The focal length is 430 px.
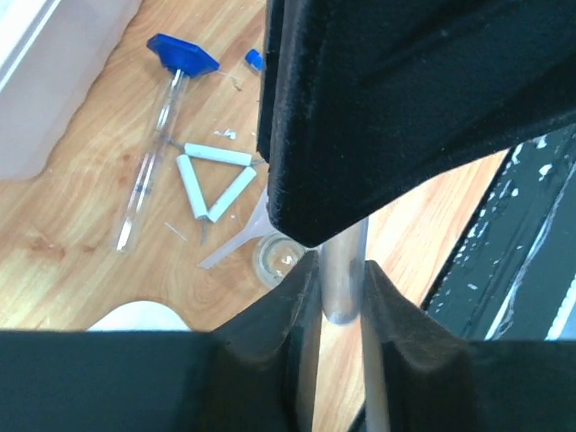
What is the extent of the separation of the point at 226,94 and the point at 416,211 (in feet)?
0.66

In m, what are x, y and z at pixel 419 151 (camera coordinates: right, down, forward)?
(0.022, -0.011, 0.070)

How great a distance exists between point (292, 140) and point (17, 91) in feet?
0.84

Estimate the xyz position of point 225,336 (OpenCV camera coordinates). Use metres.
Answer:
(-0.011, 0.022, 0.080)

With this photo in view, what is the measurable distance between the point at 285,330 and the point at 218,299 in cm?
28.9

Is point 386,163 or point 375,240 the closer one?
point 386,163

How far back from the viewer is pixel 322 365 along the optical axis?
36.4cm

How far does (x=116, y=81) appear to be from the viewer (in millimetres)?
378

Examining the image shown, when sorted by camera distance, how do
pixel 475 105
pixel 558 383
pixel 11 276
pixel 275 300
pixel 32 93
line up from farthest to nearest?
pixel 11 276 → pixel 32 93 → pixel 275 300 → pixel 475 105 → pixel 558 383

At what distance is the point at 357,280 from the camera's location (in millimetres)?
120

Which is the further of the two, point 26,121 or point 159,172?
point 159,172

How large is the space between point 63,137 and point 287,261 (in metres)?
0.21

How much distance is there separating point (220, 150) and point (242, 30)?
116 millimetres

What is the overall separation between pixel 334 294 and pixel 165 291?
263 millimetres

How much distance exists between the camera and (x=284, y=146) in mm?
68

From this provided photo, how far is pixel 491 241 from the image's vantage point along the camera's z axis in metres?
0.39

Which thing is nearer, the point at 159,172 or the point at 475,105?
the point at 475,105

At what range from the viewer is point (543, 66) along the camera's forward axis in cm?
5.6

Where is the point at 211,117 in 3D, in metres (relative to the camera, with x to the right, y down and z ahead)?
(-0.064, -0.085, 0.382)

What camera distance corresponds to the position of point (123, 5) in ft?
1.16

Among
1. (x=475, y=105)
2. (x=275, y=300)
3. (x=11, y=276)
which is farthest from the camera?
(x=11, y=276)

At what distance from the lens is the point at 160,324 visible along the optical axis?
1.137 feet

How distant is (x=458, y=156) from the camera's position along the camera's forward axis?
6.9 centimetres
